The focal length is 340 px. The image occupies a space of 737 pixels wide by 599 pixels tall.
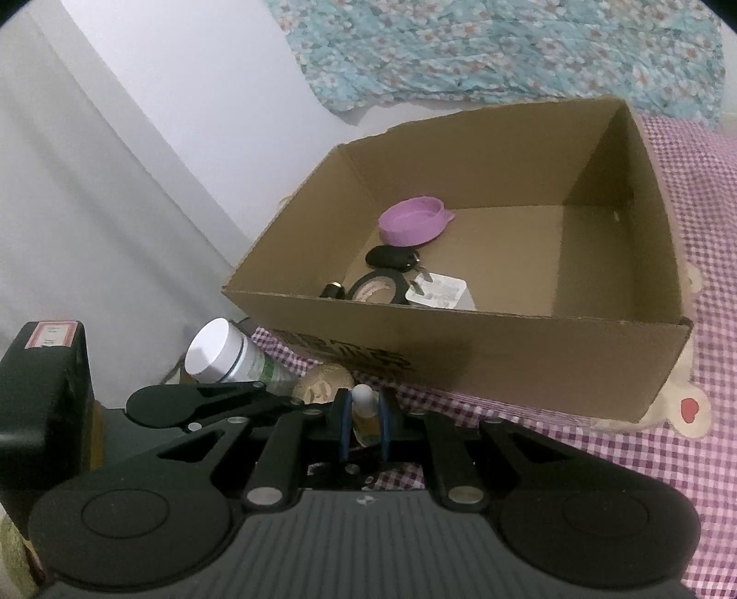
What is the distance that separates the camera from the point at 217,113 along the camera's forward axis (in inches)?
28.30

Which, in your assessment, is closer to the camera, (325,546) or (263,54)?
(325,546)

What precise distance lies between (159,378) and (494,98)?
1359 millimetres

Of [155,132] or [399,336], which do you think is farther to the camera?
[155,132]

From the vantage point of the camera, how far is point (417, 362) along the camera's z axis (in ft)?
0.680

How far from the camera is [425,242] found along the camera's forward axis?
0.340m

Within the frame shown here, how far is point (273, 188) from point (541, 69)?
78.4cm

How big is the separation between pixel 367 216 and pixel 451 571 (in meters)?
0.383

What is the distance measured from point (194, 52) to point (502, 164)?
2.813 feet

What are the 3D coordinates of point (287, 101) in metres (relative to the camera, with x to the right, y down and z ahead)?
(-0.232, -0.632, 0.868)

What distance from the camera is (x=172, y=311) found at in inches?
40.23

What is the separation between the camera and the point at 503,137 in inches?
9.99

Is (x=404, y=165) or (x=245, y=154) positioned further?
(x=245, y=154)

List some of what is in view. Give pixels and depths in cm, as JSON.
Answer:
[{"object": "black key fob", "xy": [393, 257], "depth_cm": 33.2}]

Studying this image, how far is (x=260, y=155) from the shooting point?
0.837 meters

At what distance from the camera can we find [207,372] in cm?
22.5

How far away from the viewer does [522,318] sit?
0.122 m

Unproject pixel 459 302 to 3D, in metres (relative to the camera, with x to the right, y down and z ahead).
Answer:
(0.062, -0.007, 0.220)
